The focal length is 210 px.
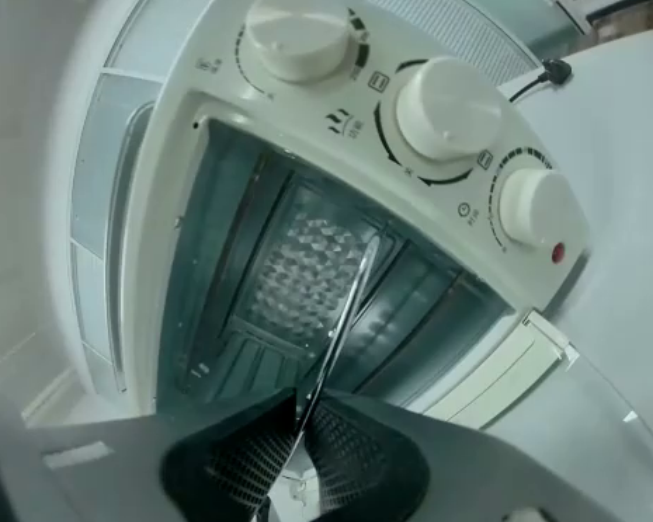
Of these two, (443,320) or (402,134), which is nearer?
(402,134)

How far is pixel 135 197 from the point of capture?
80mm

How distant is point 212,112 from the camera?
0.250 feet

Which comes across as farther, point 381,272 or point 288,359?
point 288,359

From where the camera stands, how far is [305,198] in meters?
0.32

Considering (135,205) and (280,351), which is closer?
(135,205)

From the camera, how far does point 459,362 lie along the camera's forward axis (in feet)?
0.43

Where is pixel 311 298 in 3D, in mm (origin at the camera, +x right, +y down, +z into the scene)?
(-27, 66, 374)

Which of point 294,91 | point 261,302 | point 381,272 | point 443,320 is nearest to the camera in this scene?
point 294,91

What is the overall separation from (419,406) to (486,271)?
0.12 meters

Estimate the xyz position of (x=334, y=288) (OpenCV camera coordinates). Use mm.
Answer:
(15, 47, 366)

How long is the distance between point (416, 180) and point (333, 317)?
1.090 ft

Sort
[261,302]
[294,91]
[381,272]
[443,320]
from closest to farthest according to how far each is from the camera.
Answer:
1. [294,91]
2. [443,320]
3. [381,272]
4. [261,302]

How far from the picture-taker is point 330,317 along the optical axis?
0.39 meters

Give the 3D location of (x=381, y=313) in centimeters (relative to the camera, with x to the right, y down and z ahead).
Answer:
(8.6, 8.0, 32.0)

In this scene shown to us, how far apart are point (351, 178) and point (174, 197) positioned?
86 mm

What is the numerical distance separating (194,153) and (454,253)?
0.13 metres

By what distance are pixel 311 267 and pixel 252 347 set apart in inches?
7.39

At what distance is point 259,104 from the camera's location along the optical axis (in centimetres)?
7.3

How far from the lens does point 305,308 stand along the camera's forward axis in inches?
14.96

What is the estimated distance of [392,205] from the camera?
93mm

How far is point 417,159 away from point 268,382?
1.182 ft

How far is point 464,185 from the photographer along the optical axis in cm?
8.2
